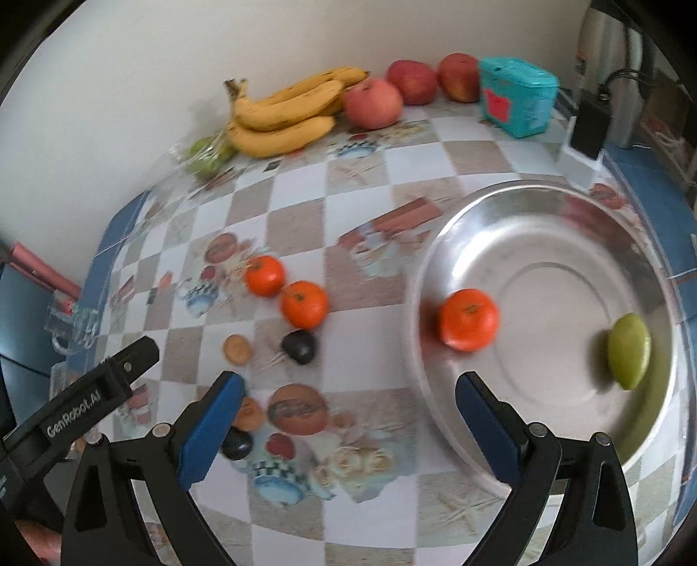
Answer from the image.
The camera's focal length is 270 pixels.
Pixel (333, 70) appears at a camera distance of 10.5 in.
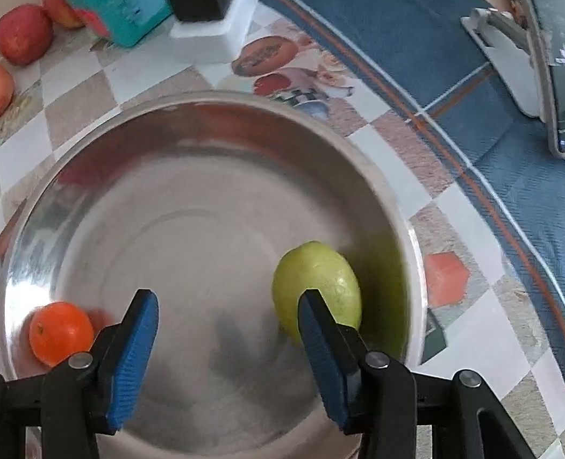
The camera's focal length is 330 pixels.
Pixel (399, 274) appears at a camera distance of 5.5 in.
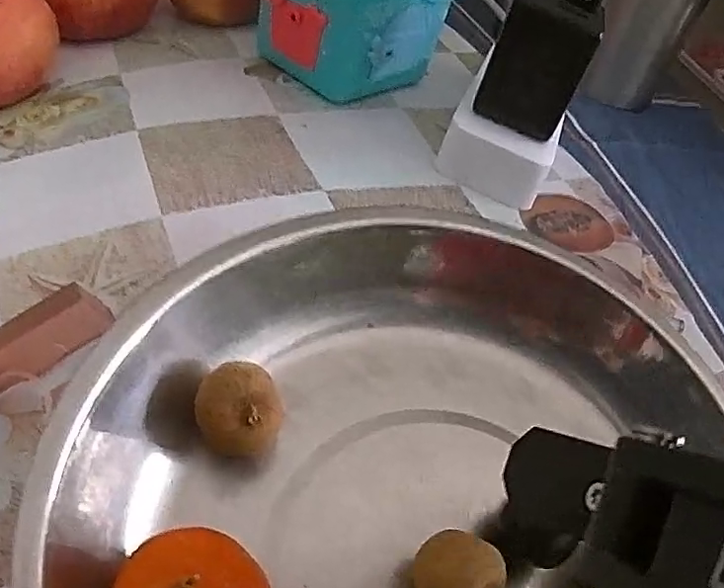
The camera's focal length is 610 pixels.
Pixel (620, 362) appears at a camera distance of 8.2 in.
